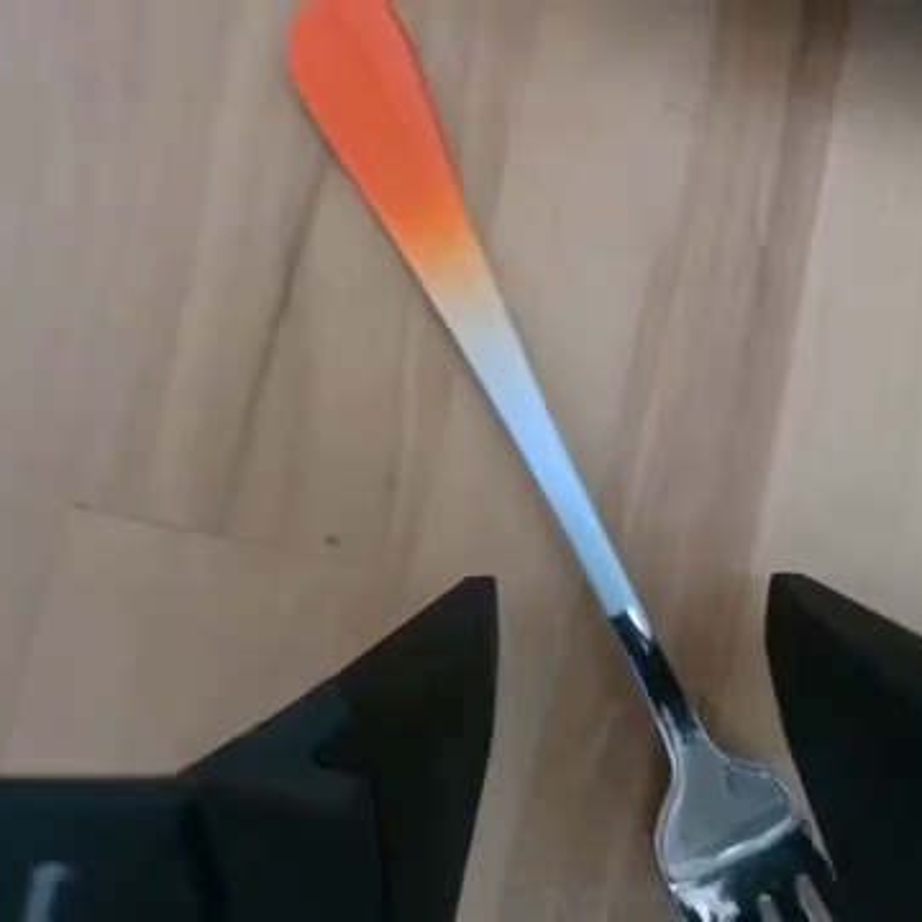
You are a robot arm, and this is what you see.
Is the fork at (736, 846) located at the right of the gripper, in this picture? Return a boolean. True
